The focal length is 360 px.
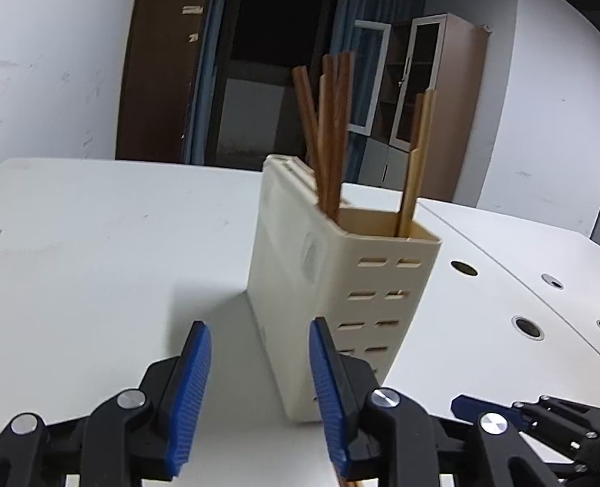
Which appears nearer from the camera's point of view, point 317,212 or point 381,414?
point 381,414

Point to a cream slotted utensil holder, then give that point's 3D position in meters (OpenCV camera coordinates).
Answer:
[339, 286], at (0.022, 0.024, 0.203)

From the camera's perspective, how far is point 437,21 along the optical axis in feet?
6.60

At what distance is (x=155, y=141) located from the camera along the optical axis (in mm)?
2081

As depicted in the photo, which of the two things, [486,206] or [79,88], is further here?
[486,206]

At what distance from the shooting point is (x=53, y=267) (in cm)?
36.3

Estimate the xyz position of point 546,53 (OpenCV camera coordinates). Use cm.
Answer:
(178.9, -133.0, 186.5)

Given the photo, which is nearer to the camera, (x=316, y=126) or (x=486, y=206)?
(x=316, y=126)

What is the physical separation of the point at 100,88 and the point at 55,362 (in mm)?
1724

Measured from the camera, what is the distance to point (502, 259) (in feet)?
2.42

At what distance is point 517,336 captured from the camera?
17.74 inches

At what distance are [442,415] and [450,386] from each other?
4.8cm

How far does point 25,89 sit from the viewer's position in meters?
0.78

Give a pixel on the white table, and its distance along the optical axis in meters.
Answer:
[32,297], 0.303 meters

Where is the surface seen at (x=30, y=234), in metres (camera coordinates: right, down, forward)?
(-0.380, -0.013, 0.412)

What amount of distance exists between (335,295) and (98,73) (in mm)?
1778

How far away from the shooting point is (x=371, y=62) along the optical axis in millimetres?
2927

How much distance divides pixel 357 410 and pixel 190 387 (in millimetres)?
43

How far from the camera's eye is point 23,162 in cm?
70.1
